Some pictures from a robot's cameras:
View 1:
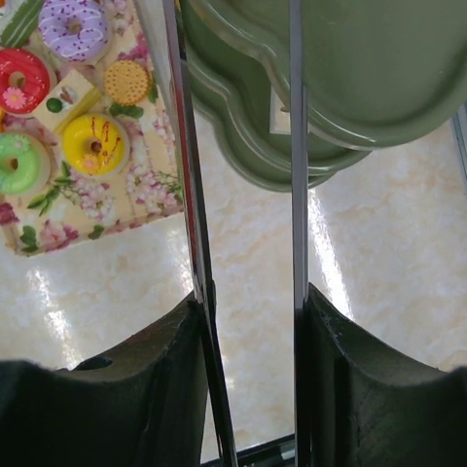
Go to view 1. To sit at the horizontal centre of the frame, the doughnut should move right.
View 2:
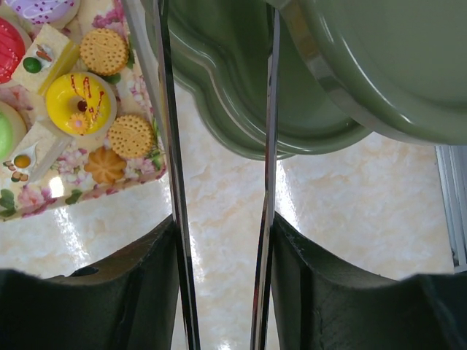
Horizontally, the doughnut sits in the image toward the left.
